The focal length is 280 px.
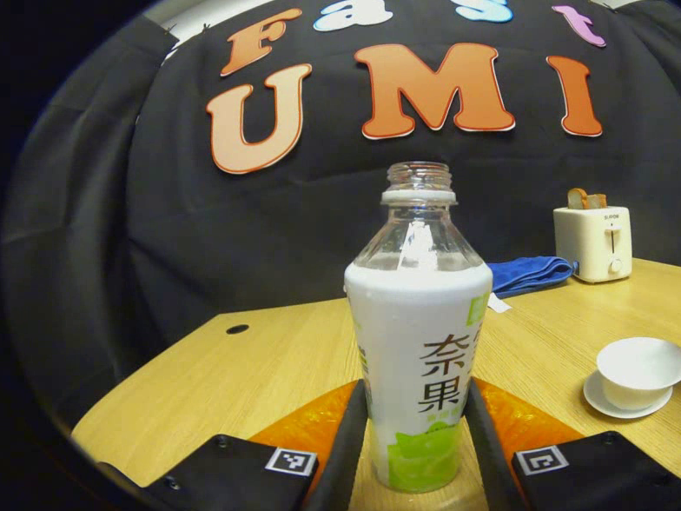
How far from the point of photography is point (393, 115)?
1.763ft

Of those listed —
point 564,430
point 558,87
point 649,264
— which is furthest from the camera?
point 558,87

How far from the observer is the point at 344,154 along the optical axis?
1.899ft

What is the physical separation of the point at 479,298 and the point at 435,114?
60.2 centimetres

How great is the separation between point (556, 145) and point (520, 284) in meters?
0.41

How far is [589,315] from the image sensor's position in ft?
0.87

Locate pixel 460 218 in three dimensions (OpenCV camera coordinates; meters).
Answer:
(0.267, -0.097, 0.577)

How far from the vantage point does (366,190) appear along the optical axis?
59.7 centimetres

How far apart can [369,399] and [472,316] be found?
62mm

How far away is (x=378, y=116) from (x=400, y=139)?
0.08 meters

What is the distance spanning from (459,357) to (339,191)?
0.56m

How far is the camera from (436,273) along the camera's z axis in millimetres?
77

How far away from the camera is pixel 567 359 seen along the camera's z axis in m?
0.20

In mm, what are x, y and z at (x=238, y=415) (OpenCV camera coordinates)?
(-131, 200, 255)

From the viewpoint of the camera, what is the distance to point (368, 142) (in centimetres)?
56.4

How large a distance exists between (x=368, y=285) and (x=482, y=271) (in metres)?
0.04

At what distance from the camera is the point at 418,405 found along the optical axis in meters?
0.09

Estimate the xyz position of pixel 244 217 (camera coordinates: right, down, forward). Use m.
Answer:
(-0.237, -0.102, 0.646)

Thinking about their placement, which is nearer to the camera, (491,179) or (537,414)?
(537,414)

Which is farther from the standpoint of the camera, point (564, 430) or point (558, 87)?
point (558, 87)

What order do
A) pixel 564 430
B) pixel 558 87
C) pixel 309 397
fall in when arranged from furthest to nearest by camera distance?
pixel 558 87 → pixel 309 397 → pixel 564 430

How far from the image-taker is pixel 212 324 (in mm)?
639

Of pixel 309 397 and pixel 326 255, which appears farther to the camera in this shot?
pixel 326 255
